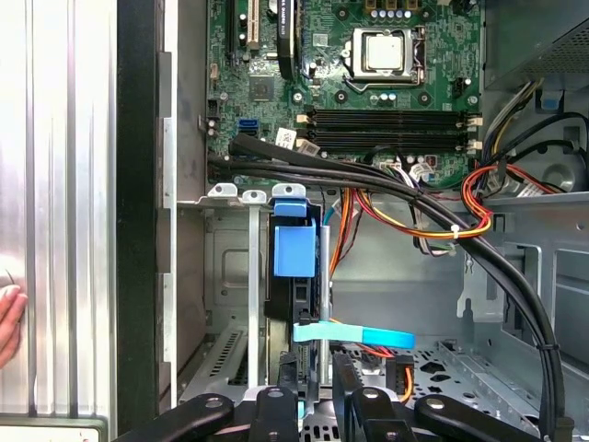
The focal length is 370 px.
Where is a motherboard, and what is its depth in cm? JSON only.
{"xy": [361, 80], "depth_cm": 32.4}
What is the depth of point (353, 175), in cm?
26.0
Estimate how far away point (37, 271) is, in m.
0.35
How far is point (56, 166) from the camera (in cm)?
34.3
